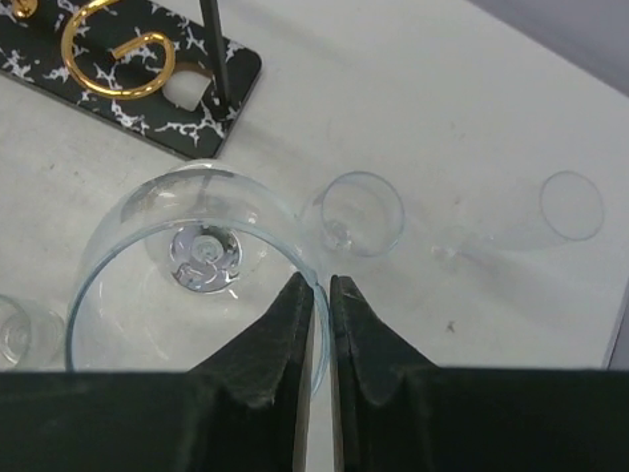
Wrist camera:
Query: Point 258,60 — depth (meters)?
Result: I'd estimate 0.562 m.
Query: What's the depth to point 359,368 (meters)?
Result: Point 359,368 sits about 0.079 m away.
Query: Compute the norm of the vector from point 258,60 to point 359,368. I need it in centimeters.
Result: My estimate is 53.2 cm.
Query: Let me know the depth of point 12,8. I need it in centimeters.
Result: I'd estimate 52.4 cm.
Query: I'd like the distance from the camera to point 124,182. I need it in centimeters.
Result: The depth is 53.3 cm.
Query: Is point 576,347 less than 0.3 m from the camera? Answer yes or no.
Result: No.
